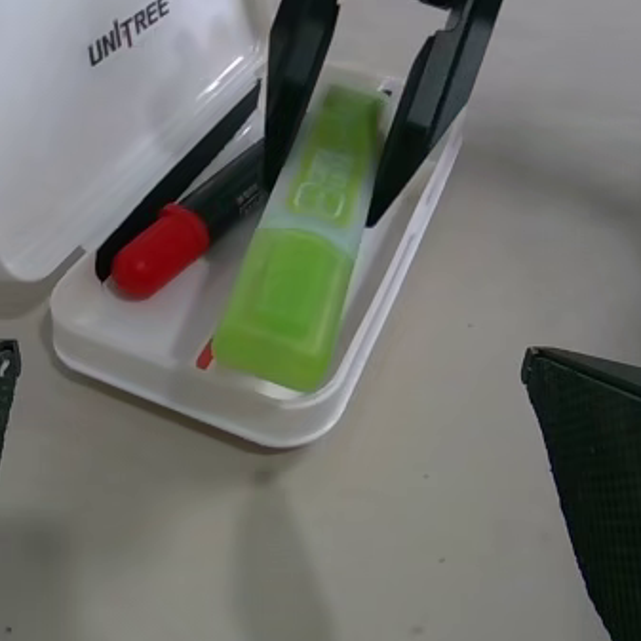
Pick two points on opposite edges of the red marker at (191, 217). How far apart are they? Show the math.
True span ≈ 1.4 cm
Endpoints: (177, 201), (212, 241)
Span in pixels = √((212 - 177)² + (241 - 201)²) = 53 px
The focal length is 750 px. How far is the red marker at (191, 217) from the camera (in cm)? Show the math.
Distance = focal length × true span / span in pixels = 750 × 1.4 / 53 = 19.8 cm
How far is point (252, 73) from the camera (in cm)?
26.7
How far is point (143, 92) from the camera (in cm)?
20.7
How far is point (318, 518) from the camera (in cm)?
16.2
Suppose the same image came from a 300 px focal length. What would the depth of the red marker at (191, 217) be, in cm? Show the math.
Distance = focal length × true span / span in pixels = 300 × 1.4 / 53 = 7.9 cm
